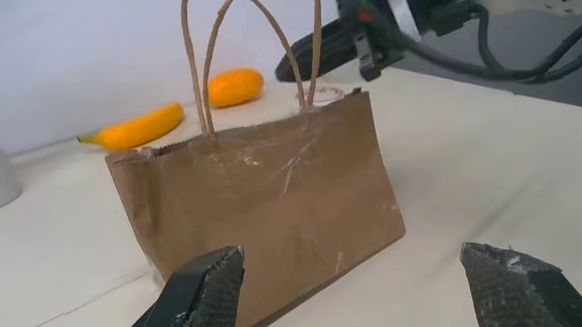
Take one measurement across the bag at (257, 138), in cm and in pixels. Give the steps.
Physical span ≈ 17.3 cm
Opposite edges: (123, 202), (359, 91)
Apparent span = √((359 − 123)² + (202 − 91)²) = 261 px
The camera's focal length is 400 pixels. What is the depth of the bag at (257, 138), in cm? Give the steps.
Depth = focal length × physical span / apparent span = 400 × 17.3 / 261 = 26.5 cm
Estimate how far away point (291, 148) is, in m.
0.271
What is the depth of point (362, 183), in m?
0.311
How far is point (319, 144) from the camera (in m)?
0.282
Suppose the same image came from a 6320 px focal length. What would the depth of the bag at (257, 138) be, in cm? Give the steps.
Depth = focal length × physical span / apparent span = 6320 × 17.3 / 261 = 418.9 cm
